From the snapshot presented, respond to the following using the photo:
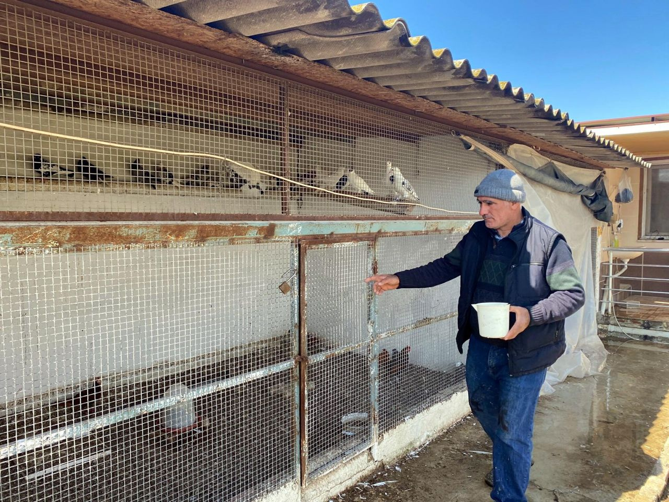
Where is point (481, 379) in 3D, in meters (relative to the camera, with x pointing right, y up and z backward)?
(0.89, -0.79, -2.61)

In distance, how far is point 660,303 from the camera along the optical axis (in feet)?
24.9

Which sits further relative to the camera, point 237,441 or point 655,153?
point 655,153

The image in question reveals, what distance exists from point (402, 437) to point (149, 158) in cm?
284

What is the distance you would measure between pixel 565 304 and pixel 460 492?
1.54 meters

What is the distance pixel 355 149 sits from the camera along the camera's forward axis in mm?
3043

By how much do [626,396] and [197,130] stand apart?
5.04m

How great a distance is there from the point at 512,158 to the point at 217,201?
292cm

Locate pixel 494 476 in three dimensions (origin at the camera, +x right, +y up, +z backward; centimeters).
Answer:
(95, -134, -254)

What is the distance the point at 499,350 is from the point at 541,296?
0.39 m

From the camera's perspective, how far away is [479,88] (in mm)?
2666

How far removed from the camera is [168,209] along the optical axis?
4.18 m

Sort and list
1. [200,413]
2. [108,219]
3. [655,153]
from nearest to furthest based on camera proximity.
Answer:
[108,219]
[200,413]
[655,153]

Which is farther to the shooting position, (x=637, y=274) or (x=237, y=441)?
(x=637, y=274)

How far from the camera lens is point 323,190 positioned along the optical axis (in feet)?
7.78

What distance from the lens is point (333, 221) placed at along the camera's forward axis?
2.57 meters

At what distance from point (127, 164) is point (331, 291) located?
219 centimetres

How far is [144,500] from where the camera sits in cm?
247

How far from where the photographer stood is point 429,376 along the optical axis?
3.77 metres

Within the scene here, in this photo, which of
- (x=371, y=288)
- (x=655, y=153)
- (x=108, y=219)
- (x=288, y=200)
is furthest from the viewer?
(x=655, y=153)

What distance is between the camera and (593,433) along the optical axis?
146 inches

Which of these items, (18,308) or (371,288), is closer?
(371,288)

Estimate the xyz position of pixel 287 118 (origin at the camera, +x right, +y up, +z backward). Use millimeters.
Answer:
(-257, 729, -2357)
